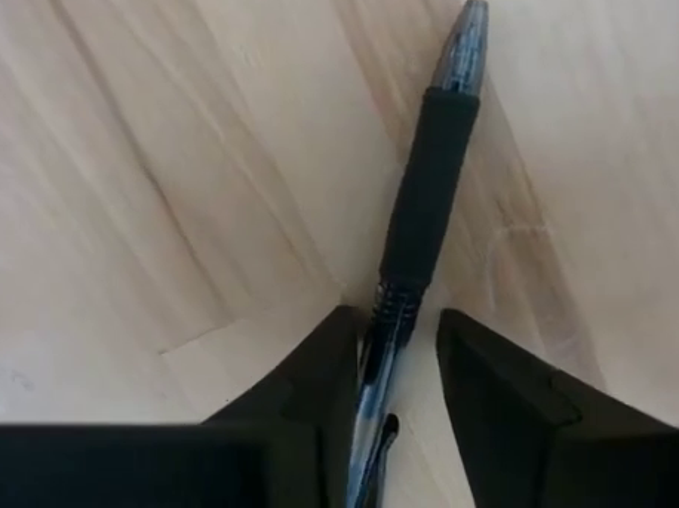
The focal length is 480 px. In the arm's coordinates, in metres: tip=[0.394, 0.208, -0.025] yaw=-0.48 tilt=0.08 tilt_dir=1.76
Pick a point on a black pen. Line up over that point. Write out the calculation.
Black pen: at (424, 184)
Where the gripper would land: (395, 324)
Error right in the image ≈ 0.002 m
Error up in the image ≈ 0.037 m
Image right, in the arm's axes = (cos(yaw), sin(yaw)) = (cos(-0.48), sin(-0.48)) = (0.887, -0.462)
Image up, in the arm's axes = (-sin(yaw), cos(yaw)) = (0.462, 0.887)
Move = error right × image right + error up × image up = 0.002 × (0.887, -0.462) + 0.037 × (0.462, 0.887) = (0.019, 0.032) m
Goal = tip + move = (0.394, 0.208) + (0.019, 0.032) = (0.413, 0.240) m
Distance to move = √(0.019² + 0.032²) = 0.037 m
Lined up before the move (within 0.02 m)? 0.037 ≥ 0.02, so no
